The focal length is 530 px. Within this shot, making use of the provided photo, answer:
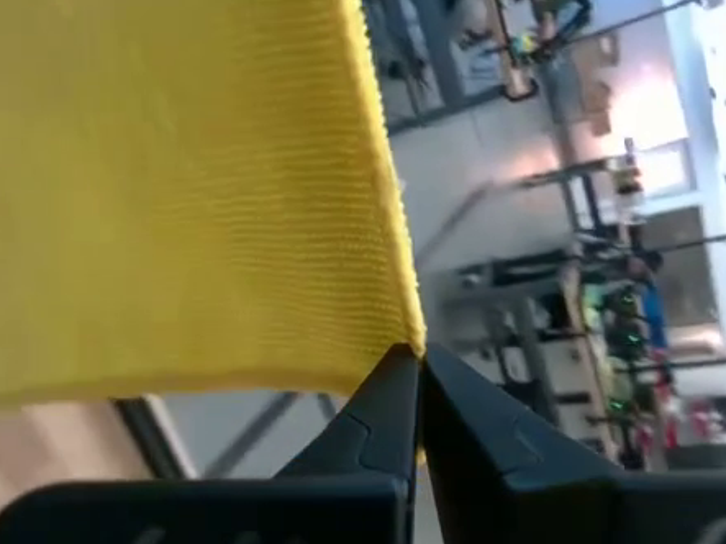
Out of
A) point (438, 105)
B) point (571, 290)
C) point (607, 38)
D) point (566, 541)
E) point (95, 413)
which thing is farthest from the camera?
point (607, 38)

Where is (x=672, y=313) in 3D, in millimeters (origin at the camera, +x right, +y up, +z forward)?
(2354, -317, 3987)

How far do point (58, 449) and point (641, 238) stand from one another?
170.80 inches

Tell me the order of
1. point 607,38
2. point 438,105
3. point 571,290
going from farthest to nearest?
point 607,38 → point 438,105 → point 571,290

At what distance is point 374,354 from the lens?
0.390 feet

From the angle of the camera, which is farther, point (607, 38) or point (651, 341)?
point (607, 38)

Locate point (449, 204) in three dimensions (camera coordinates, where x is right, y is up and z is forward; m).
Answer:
(0.635, 0.495, 3.885)

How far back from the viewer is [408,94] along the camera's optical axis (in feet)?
11.246

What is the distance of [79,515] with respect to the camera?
0.117 feet

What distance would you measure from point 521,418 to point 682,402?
431.9 cm

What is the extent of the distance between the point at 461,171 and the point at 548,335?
1.500m

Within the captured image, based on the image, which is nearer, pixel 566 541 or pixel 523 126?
pixel 566 541

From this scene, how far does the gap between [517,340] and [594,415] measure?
614mm

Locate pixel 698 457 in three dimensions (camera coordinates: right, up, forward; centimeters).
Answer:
(216.7, -120.0, 336.2)

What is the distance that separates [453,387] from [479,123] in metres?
4.496

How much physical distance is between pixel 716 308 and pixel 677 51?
190.8 centimetres

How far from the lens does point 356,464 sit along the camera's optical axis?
0.199ft

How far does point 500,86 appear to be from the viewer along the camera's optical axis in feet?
10.955

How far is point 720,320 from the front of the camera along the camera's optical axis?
3.872 metres

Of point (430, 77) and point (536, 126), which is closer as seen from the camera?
point (430, 77)

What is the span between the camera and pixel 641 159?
4037mm

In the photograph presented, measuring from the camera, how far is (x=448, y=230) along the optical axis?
3.807 meters

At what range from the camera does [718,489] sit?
0.114 feet
